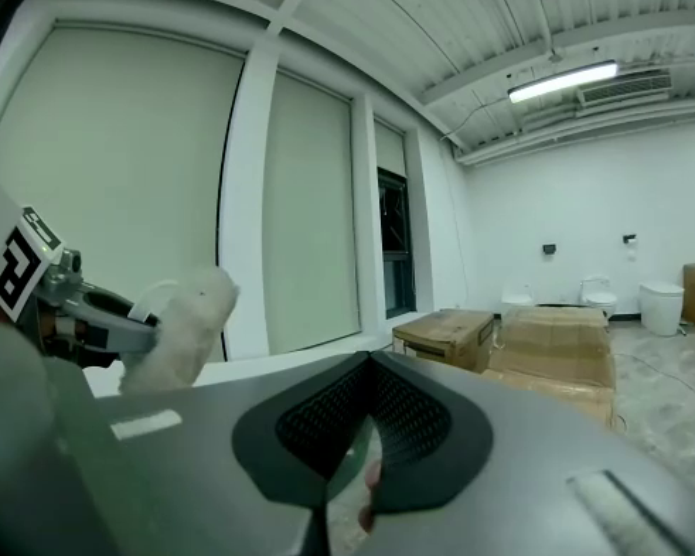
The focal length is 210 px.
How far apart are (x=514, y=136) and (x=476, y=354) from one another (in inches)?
102.54

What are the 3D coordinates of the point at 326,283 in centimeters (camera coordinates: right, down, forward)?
(-14.7, 4.0, 149.0)

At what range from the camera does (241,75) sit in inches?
39.15

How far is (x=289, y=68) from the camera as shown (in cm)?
115.8

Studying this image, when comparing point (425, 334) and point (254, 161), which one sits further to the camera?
point (425, 334)

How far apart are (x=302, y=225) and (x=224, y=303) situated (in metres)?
1.240

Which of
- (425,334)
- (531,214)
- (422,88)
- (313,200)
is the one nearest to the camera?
(425,334)

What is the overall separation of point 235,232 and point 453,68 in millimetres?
2298

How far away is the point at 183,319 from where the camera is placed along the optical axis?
16.3 cm

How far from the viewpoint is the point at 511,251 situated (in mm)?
2338

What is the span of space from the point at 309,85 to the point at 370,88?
0.551m

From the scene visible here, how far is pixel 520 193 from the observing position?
7.037 ft

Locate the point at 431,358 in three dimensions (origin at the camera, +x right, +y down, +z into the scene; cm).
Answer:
(45.1, 45.9, 111.1)

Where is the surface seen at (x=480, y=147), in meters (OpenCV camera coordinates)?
(1.793, -1.751, 2.231)

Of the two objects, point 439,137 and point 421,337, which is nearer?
point 421,337

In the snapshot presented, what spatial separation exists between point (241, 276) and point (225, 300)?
90.9cm

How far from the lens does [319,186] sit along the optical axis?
143.2cm

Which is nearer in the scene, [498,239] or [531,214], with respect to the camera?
[531,214]

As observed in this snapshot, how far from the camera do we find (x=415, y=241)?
2073 mm

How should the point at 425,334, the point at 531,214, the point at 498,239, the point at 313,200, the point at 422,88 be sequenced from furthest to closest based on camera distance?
the point at 498,239 → the point at 531,214 → the point at 422,88 → the point at 313,200 → the point at 425,334

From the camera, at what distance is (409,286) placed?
216.7 cm

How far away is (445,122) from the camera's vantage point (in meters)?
1.955

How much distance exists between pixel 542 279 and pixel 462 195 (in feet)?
5.063
